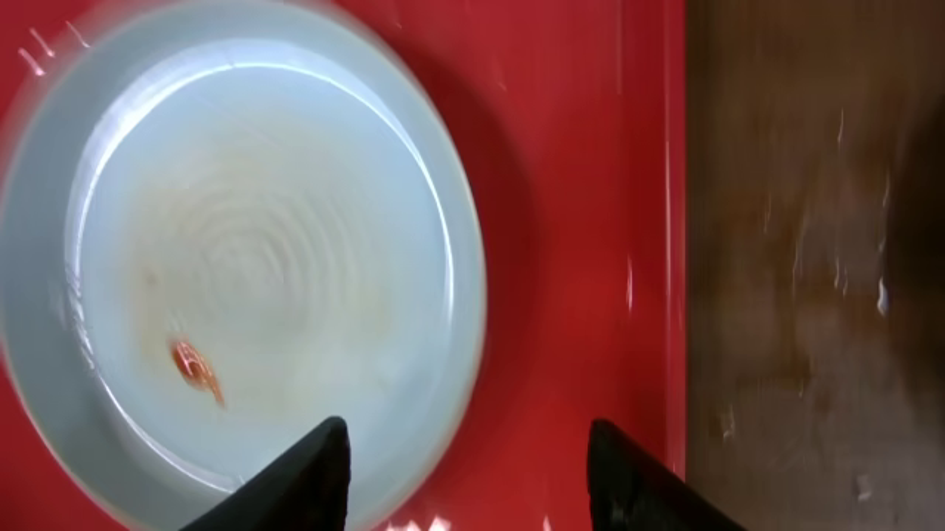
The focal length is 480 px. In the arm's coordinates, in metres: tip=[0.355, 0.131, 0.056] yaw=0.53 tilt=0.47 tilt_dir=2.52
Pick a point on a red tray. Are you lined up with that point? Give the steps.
Red tray: at (591, 176)
Spot straight below the gripper: (506, 370)
Offset right in the image: about 0.026 m
Offset up in the image: about 0.062 m
Image right, in the arm's axes = (cos(yaw), sin(yaw)) = (cos(0.53), sin(0.53)) = (0.863, 0.506)
Image up, in the arm's axes = (-sin(yaw), cos(yaw)) = (-0.506, 0.863)
Move = offset right * image right + offset up * image up = 0.026 * (0.863, 0.506) + 0.062 * (-0.506, 0.863) = (-0.009, 0.067) m
New position = tip + move = (0.355, 0.131) + (-0.009, 0.067) = (0.346, 0.198) m
Distance to move = sqrt((-0.009)^2 + 0.067^2) = 0.068 m
Lined up (within 0.02 m)? 0.068 >= 0.02, so no
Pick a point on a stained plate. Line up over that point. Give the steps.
Stained plate: at (251, 221)
Spot straight below the gripper: (506, 370)
Offset right in the image: about -0.087 m
Offset up in the image: about 0.049 m
Image right, in the arm's axes = (cos(yaw), sin(yaw)) = (cos(0.53), sin(0.53)) = (0.863, 0.506)
Image up, in the arm's axes = (-sin(yaw), cos(yaw)) = (-0.506, 0.863)
Move = offset right * image right + offset up * image up = -0.087 * (0.863, 0.506) + 0.049 * (-0.506, 0.863) = (-0.100, -0.002) m
New position = tip + move = (0.355, 0.131) + (-0.100, -0.002) = (0.255, 0.129) m
Distance to move = sqrt((-0.100)^2 + (-0.002)^2) = 0.100 m
Lined up to begin with (within 0.02 m)? 0.100 >= 0.02, so no
